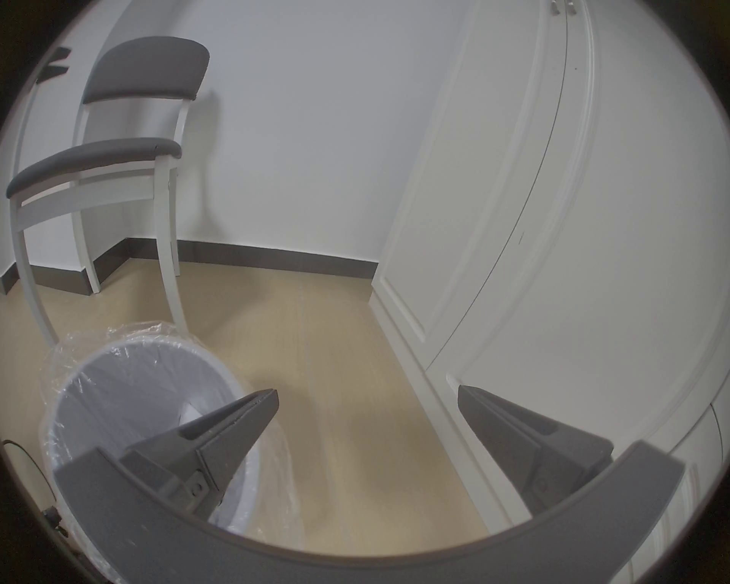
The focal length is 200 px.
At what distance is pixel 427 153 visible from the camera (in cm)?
47.1

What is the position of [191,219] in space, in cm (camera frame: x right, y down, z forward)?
(-65.6, -27.7, 56.6)

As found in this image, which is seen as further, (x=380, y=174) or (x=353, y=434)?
(x=380, y=174)

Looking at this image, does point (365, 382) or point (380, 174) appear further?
point (380, 174)

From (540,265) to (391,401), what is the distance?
42.3 cm

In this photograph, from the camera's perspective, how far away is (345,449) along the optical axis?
32.1 centimetres

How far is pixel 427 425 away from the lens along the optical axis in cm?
40.8

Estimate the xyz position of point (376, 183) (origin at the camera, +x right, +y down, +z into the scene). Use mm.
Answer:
(47, -437, 726)

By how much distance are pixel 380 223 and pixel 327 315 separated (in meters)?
0.46

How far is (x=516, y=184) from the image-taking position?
255 mm

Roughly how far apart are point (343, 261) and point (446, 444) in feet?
2.50

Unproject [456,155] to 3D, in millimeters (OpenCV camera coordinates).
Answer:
(212, -318, 376)

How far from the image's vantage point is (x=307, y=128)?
53.8 cm

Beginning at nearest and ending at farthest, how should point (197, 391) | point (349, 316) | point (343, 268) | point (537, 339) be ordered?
point (197, 391) → point (537, 339) → point (349, 316) → point (343, 268)

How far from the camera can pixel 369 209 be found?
0.78 m

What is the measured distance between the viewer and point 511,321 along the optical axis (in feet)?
0.87

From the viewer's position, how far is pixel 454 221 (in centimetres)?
38.8

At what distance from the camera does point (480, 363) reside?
1.010 ft

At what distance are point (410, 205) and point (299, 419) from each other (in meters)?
0.61

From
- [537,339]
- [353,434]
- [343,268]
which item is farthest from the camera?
[343,268]

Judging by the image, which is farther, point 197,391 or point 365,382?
point 365,382

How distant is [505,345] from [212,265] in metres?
0.96

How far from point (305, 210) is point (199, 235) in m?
0.44
